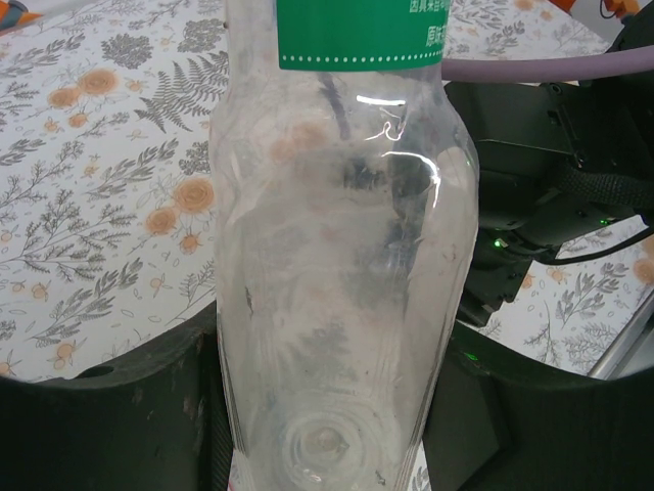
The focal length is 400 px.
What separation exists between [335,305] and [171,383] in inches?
1.36

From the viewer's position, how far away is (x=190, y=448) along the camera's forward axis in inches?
3.34

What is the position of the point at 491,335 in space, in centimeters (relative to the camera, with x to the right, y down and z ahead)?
(15.9, 8.4, 37.7)

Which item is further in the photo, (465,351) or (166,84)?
(166,84)

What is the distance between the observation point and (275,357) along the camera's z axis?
0.087 m

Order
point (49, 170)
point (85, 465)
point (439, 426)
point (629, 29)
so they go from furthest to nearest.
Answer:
1. point (49, 170)
2. point (629, 29)
3. point (439, 426)
4. point (85, 465)

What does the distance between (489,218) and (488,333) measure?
0.224m

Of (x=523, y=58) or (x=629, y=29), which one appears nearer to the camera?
(x=629, y=29)

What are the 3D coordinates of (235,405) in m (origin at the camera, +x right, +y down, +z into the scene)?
(-0.022, 0.040, 0.101)

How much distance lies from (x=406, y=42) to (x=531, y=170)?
13.6 centimetres

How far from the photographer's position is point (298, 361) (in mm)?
86

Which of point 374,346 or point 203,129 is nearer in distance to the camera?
point 374,346

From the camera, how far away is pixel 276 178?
0.238ft

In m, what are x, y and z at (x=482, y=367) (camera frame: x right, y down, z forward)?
(0.032, 0.024, 0.080)

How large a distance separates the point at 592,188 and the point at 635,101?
4.3 cm

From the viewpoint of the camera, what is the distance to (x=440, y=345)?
93mm

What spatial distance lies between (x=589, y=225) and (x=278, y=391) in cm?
18.7

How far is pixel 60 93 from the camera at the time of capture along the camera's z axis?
0.448 metres

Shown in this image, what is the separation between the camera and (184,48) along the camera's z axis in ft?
1.623

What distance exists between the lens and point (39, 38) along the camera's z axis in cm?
47.9

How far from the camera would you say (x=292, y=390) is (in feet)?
0.294

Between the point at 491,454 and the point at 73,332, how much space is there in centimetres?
36.8

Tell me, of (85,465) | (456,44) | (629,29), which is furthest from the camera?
(456,44)
